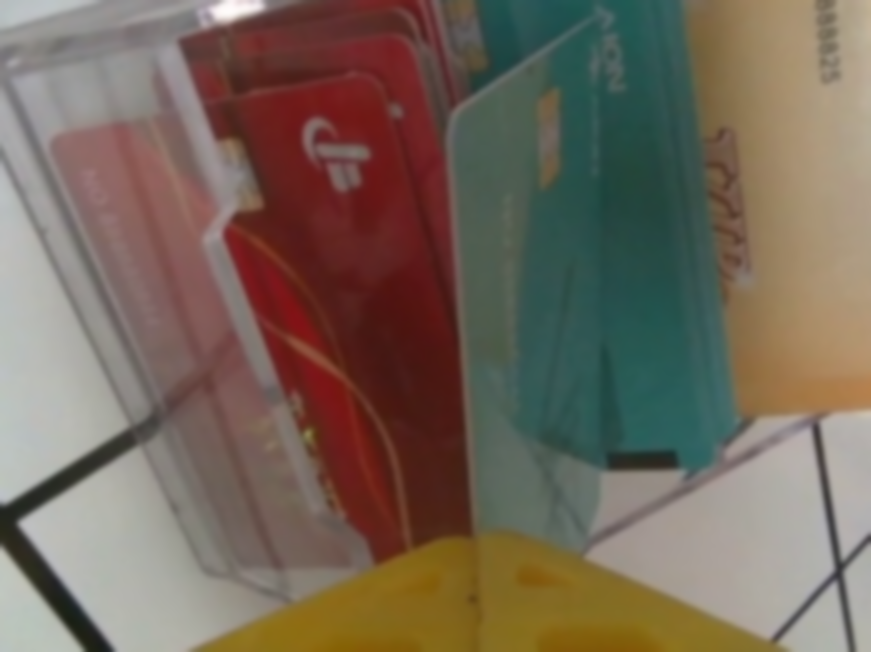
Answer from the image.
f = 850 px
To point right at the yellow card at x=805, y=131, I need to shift 0.05 m to the right and 0.03 m up.
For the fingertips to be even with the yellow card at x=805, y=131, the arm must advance 0.06 m.
